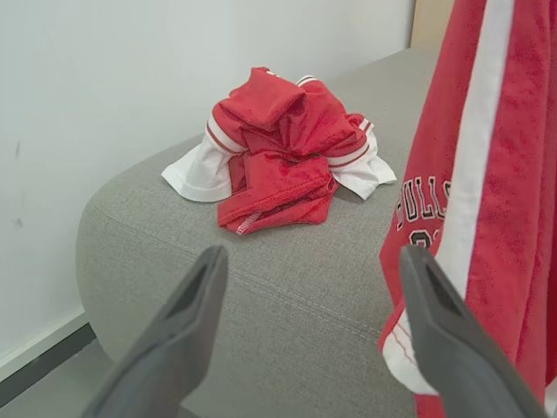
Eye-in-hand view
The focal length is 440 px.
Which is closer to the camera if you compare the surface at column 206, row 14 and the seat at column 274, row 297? The seat at column 274, row 297
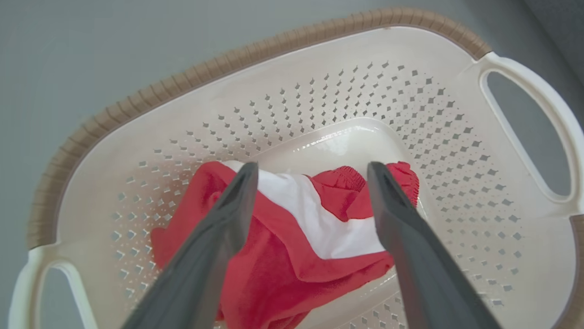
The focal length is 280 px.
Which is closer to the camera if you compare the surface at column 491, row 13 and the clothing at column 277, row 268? The clothing at column 277, row 268
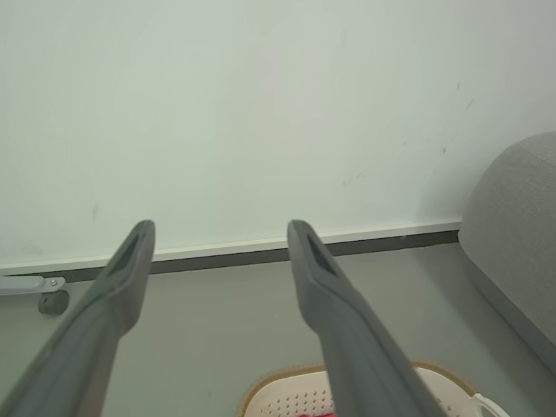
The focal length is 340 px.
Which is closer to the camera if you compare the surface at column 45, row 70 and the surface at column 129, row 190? The surface at column 45, row 70
